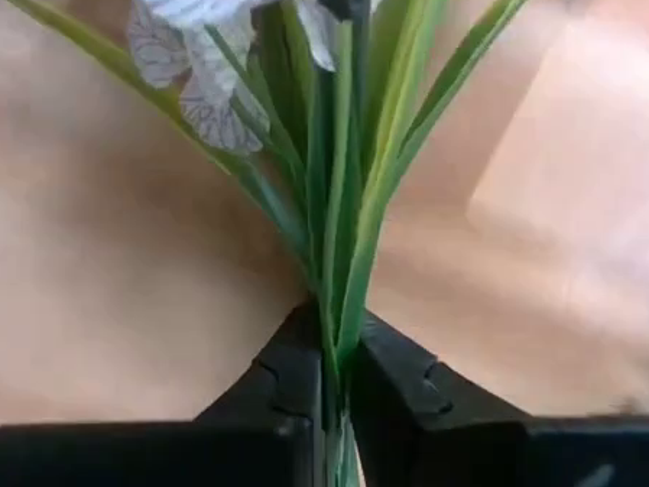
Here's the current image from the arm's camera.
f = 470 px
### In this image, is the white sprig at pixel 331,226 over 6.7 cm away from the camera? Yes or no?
Yes

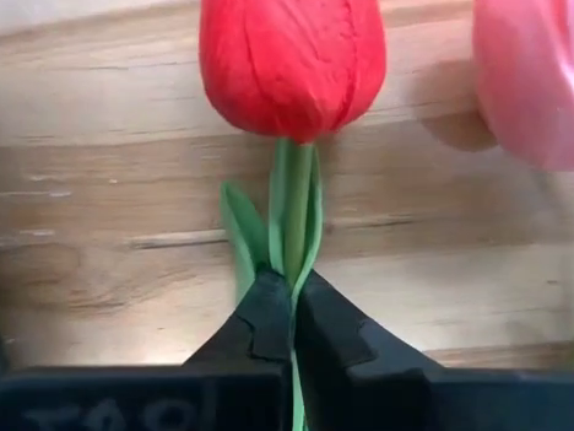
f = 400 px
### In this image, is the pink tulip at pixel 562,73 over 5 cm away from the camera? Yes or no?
Yes

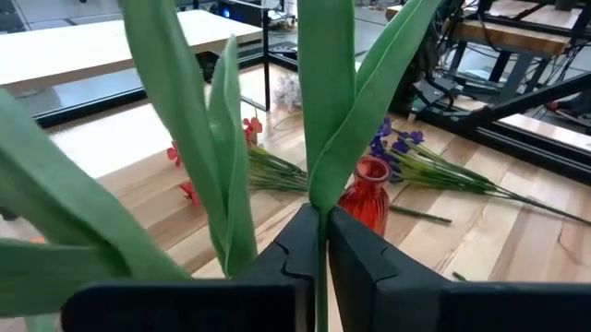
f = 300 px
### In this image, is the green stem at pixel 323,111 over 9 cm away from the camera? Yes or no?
Yes

